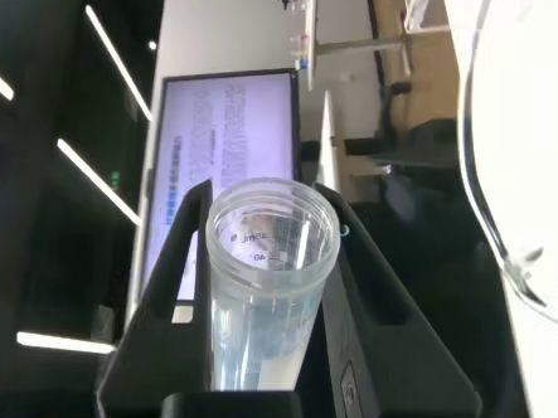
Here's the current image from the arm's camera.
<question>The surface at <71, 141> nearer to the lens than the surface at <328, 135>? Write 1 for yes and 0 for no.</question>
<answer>0</answer>
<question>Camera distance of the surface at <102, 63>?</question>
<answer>16.6 feet</answer>
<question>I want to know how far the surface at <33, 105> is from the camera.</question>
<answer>13.4 feet</answer>
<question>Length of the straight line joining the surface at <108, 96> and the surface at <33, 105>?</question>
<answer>4.0 feet</answer>
